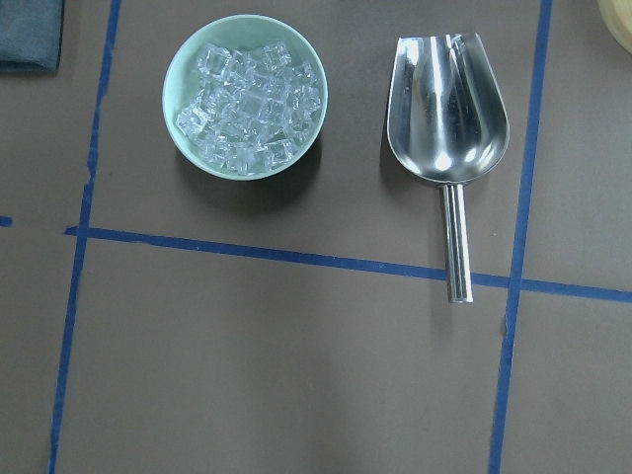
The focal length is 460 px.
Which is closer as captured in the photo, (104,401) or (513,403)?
(513,403)

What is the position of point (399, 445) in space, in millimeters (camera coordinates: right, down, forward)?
(73, 187, 405)

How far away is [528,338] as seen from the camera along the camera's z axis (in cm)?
40.0

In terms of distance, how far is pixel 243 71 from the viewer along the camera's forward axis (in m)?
0.39

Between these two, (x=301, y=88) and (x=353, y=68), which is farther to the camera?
(x=353, y=68)

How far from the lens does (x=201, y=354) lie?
421 millimetres

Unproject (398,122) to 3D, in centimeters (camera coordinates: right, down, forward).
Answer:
(6.8, -9.4, 38.1)

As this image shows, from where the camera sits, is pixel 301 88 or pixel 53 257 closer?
pixel 301 88

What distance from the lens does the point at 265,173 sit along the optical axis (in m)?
0.37

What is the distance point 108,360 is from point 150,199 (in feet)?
0.51

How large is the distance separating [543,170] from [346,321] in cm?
22.1

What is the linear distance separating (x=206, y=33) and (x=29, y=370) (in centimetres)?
35.2

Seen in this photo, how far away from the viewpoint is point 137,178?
0.43 meters

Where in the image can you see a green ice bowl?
(245, 94)

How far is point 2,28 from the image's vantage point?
0.43 m

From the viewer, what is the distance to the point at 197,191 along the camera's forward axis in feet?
1.40

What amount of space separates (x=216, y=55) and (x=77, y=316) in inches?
10.73

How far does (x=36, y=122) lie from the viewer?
17.33 inches

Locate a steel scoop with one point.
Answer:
[449,110]
